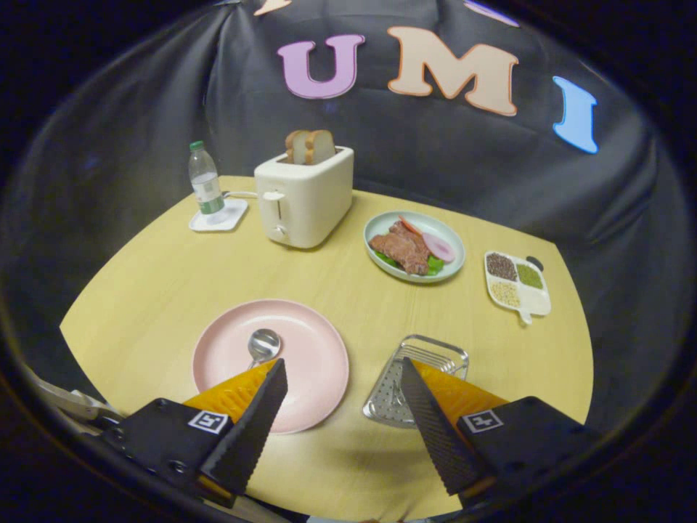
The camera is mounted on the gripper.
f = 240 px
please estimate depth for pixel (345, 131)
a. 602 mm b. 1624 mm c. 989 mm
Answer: a
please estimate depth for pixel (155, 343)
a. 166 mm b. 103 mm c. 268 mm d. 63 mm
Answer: c
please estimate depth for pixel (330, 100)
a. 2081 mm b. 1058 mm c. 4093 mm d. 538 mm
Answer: d
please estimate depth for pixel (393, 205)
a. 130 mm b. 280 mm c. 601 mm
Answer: c
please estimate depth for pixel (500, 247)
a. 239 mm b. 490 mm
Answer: b
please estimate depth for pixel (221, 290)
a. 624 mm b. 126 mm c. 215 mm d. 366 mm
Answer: d
